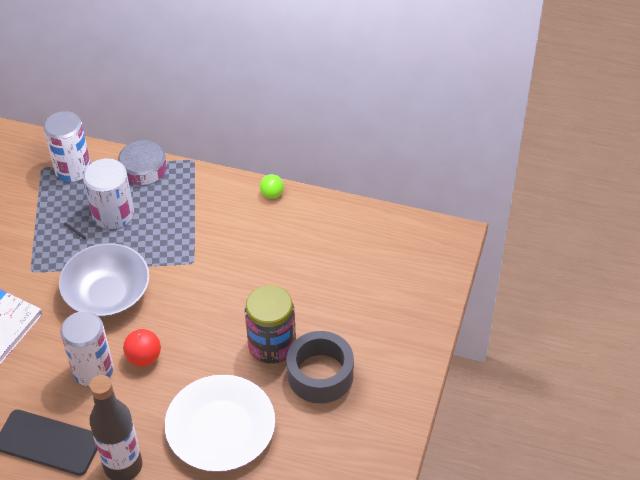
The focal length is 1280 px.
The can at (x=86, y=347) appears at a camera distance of 1.96 m.
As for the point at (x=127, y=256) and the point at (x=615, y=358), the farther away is the point at (x=615, y=358).
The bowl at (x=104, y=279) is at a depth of 2.17 m.
